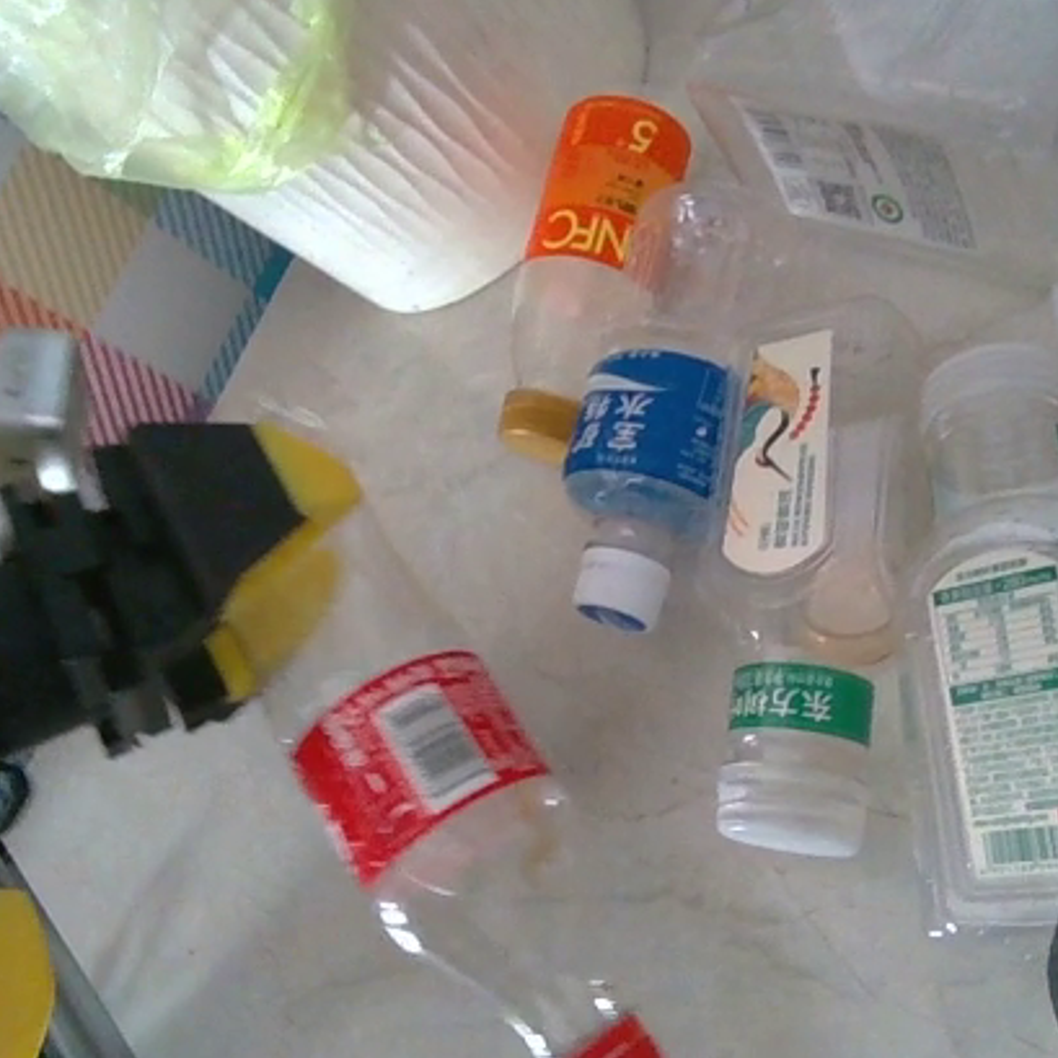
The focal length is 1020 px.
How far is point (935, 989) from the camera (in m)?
0.27
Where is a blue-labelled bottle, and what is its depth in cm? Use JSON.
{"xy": [642, 448], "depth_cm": 33.5}
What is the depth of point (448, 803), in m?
0.27
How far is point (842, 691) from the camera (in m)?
0.28
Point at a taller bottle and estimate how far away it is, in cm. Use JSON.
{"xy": [1023, 707], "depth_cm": 22.8}
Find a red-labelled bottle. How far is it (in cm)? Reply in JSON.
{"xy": [420, 751], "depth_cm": 27.3}
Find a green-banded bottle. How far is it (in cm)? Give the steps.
Location: (795, 707)
Edges: (762, 845), (857, 302)
Size in pixels = √((857 - 762)² + (845 - 302)²) = 551 px
Physical size ≈ 16.2 cm
Distance = focal length × physical size / size in pixels = 1020 × 16.2 / 551 = 30.0 cm
